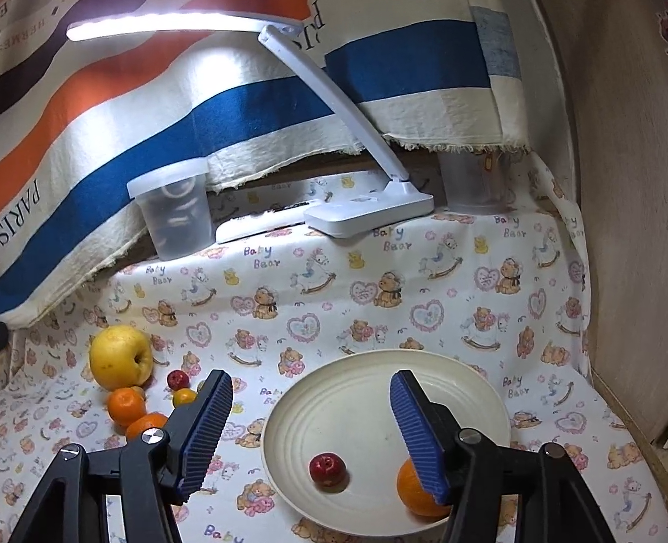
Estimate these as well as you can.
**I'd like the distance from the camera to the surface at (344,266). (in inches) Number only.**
12.0

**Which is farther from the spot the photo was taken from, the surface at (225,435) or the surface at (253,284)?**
surface at (253,284)

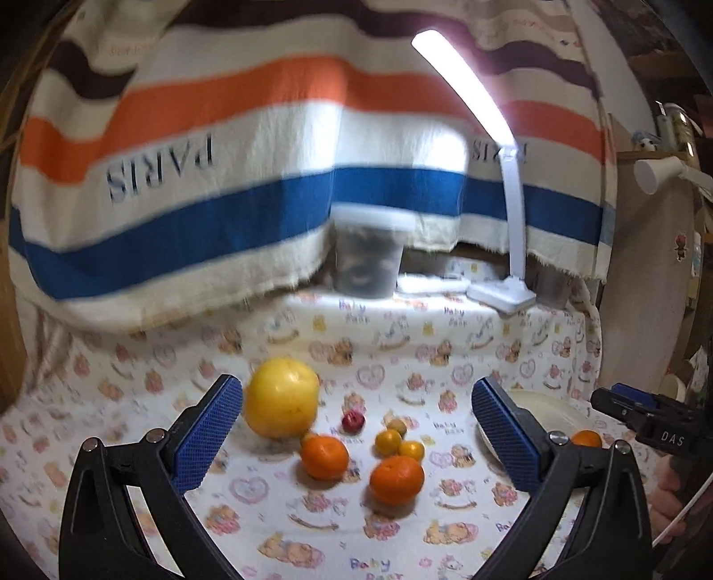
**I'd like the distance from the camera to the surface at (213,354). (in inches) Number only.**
11.4

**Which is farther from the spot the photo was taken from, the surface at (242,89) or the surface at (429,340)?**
surface at (429,340)

